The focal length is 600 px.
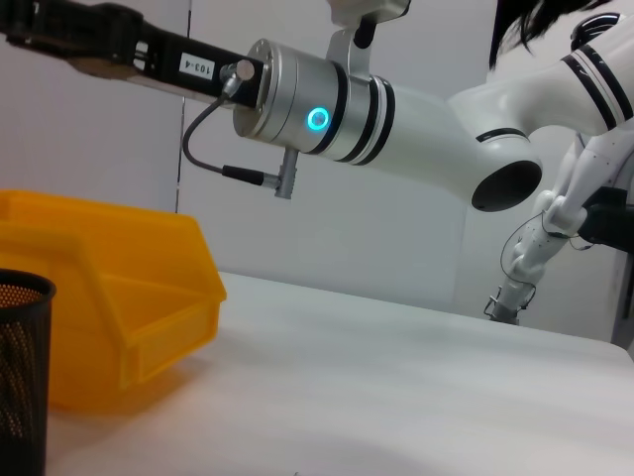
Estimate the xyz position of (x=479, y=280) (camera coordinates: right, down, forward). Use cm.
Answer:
(69.4, 16.2, 248.1)

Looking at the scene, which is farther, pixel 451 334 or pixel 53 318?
pixel 451 334

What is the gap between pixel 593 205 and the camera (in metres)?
1.84

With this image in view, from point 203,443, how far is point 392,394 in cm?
17.1

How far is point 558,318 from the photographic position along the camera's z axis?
2.38 metres

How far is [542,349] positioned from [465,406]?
21.1 cm

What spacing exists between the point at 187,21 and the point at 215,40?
0.05 m

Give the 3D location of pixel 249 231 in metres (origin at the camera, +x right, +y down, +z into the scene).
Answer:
(-0.086, -0.013, 0.845)

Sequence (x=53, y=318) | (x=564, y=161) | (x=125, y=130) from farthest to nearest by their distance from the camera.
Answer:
(x=564, y=161), (x=125, y=130), (x=53, y=318)

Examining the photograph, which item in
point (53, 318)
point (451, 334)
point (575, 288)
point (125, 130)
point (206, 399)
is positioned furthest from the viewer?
point (575, 288)

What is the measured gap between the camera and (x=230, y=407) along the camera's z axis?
17.10 inches

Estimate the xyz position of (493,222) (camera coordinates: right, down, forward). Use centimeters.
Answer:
(73.7, -7.2, 243.9)

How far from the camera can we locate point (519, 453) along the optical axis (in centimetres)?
41.4

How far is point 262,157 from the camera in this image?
827 millimetres

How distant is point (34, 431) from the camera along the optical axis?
0.30 metres

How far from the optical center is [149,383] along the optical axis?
460 mm

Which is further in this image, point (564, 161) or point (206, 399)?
point (564, 161)

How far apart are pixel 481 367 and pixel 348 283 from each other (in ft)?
0.89

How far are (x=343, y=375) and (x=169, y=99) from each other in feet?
1.57

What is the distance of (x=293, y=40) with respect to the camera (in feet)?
2.61

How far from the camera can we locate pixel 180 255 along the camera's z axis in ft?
1.62

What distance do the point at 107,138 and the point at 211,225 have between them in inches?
7.09

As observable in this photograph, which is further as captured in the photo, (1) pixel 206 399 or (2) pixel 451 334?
(2) pixel 451 334
